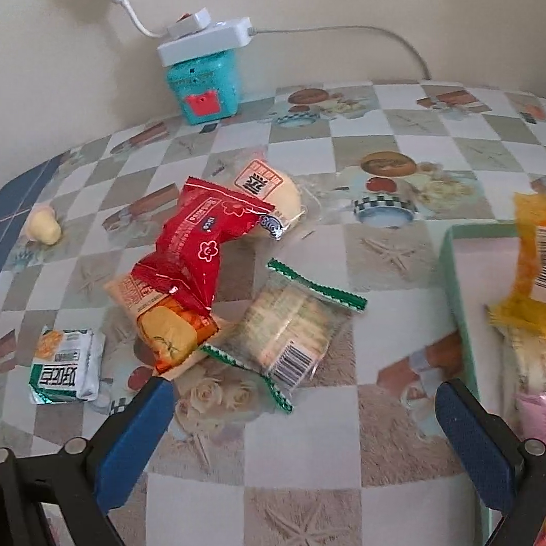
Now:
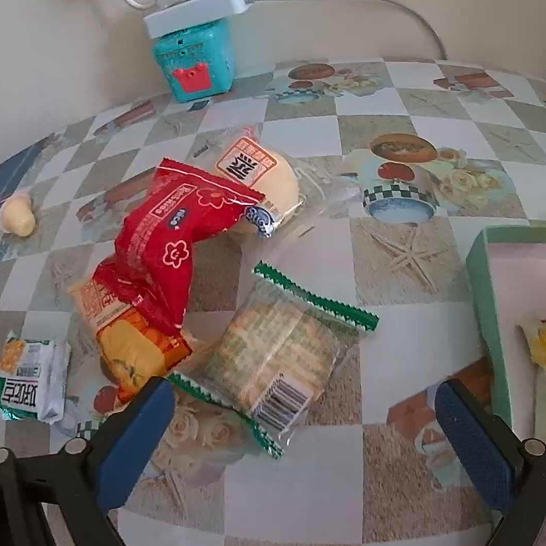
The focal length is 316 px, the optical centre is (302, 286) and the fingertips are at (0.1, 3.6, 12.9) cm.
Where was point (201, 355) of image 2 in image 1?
[227, 331]
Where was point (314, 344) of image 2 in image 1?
[316, 319]
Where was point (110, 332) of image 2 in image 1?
[150, 315]
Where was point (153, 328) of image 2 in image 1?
[187, 311]
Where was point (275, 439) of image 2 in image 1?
[287, 396]
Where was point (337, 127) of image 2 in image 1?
[331, 147]
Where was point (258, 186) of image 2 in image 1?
[269, 199]
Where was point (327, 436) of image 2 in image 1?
[329, 395]
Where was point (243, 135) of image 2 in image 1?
[254, 158]
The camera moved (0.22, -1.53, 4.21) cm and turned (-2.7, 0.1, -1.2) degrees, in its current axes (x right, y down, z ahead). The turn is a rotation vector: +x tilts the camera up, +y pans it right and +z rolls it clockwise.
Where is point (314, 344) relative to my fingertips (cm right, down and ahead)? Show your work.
In image 1: (316, 319)
Lens distortion: small
With the camera's turn undone = (316, 319) rotated by (2.7, -0.1, 1.2) degrees = (315, 304)
Disparity in y = 304 - 344 = -40 px
Pixels from centre = 304 - 286 = 18 px
Depth = (focal length × move down - pixels from centre × move ahead) / disparity = (316 × (-1.53) - 18 × 4.21) / (-40) = (-483.48 - 75.78) / (-40) = -559.26 / (-40) = 14.0 cm
Right of the camera = (x - centre x) × depth / focal length = (314 - 302) × 14.0 / 316 = 0.5 cm
Down from the camera = (y - centre y) × depth / focal length = (344 - 286) × 14.0 / 316 = 2.6 cm
From the fingertips = (right, down, depth) - fingertips = (0.5, 2.6, 14.0) - (0.1, 3.6, 12.9) = (0.4, -1.0, 1.1) cm
Between the fingers? maybe
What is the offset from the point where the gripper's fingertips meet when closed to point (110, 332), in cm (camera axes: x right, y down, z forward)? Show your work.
In image 1: (150, 315)
Lens distortion: too large to triangulate
Depth ≈ 13.6 cm
Right of the camera ≈ -9.6 cm
Down from the camera ≈ 2.3 cm
From the fingertips = (right, down, depth) - fingertips = (-9.6, 2.3, 13.6) - (0.1, 3.6, 12.9) = (-9.7, -1.3, 0.7) cm
Between the fingers? no
